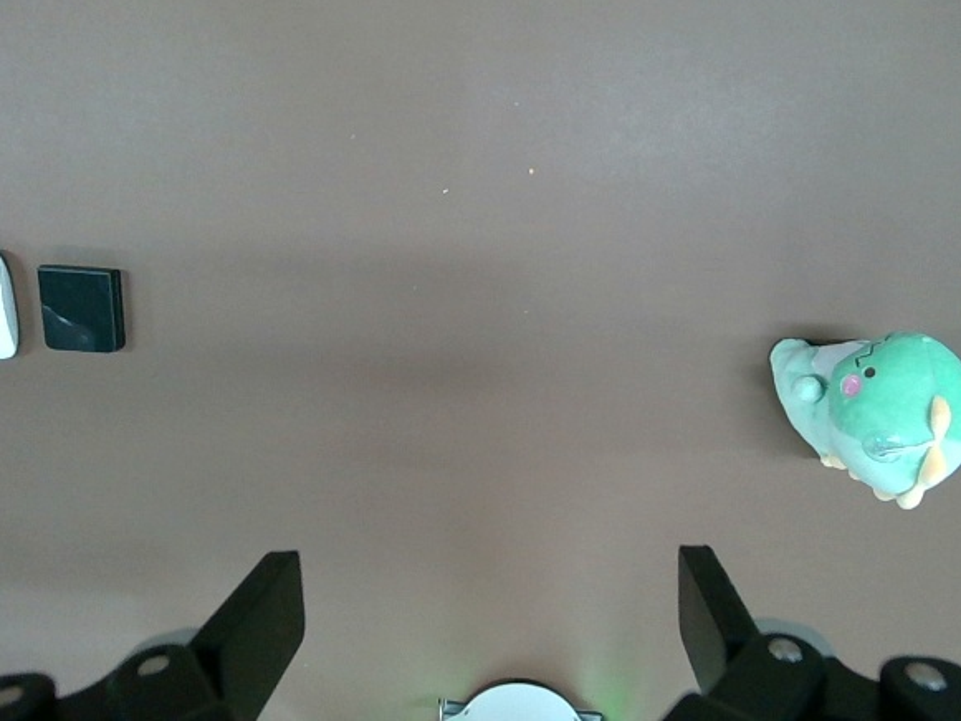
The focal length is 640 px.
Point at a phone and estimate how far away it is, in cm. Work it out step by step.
Pixel: (81, 308)
Opposite edges: (81, 267), (81, 351)
Size in the image = 351 - 267 = 84 px
True size ≈ 8.5 cm
Depth = focal length × true size / size in the image = 640 × 8.5 / 84 = 64.8 cm
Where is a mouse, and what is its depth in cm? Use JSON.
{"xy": [5, 329], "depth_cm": 63.2}
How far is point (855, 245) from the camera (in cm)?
60.2
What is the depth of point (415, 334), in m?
0.64
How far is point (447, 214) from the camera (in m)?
0.61
